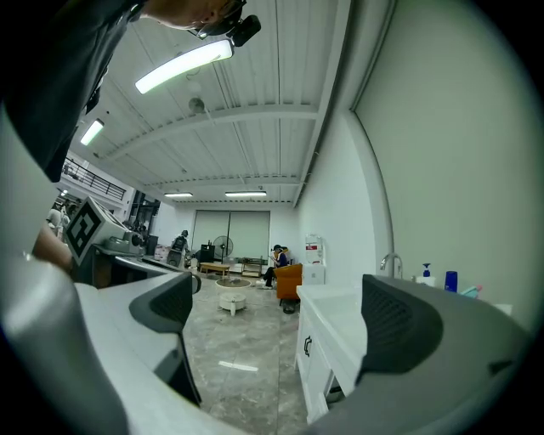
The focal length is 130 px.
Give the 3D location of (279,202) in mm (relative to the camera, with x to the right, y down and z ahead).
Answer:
(225, -473, 4818)

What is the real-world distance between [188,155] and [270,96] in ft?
6.735

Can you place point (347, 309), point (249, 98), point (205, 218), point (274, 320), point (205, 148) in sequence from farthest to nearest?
1. point (205, 218)
2. point (205, 148)
3. point (274, 320)
4. point (249, 98)
5. point (347, 309)

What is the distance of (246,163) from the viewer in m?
2.651

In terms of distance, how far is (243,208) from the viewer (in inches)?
189.74

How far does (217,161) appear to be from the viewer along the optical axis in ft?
8.376

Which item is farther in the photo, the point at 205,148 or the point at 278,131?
the point at 205,148

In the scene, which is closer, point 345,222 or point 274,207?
point 345,222

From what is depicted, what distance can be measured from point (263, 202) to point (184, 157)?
3075 millimetres

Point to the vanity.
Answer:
[319,358]

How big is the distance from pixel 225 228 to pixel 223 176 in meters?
2.199

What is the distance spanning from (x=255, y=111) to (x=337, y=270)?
2.120 metres

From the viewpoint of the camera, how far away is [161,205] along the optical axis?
5.076m

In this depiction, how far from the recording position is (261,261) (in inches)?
168.03

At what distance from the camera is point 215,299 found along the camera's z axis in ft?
6.619

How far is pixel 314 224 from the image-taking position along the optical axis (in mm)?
2363

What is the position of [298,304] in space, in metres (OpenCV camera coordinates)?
(0.444, 1.562, 1.946)

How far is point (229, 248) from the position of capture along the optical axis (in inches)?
176.45
